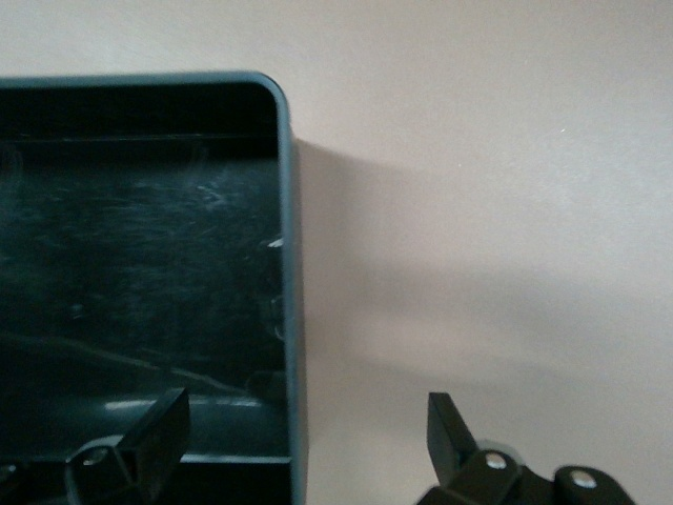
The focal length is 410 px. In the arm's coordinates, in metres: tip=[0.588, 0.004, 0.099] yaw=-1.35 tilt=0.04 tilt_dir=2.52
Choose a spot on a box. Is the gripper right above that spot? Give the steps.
Box: pixel (150, 268)
Spot straight below the gripper: (325, 323)
Error right in the picture ≈ -0.113 m
Error up in the picture ≈ 0.038 m
Picture right, in the arm's axes = (cos(yaw), sin(yaw)) = (cos(-1.35), sin(-1.35)) = (0.219, -0.976)
Picture up, in the arm's axes = (-sin(yaw), cos(yaw)) = (0.976, 0.219)
Move = error right × picture right + error up × picture up = -0.113 × (0.219, -0.976) + 0.038 × (0.976, 0.219) = (0.012, 0.119) m
Goal = tip + move = (0.588, 0.004) + (0.012, 0.119) = (0.600, 0.123) m
Distance to move = √(0.012² + 0.119²) = 0.120 m
Lined up (within 0.02 m)? 0.120 ≥ 0.02, so no
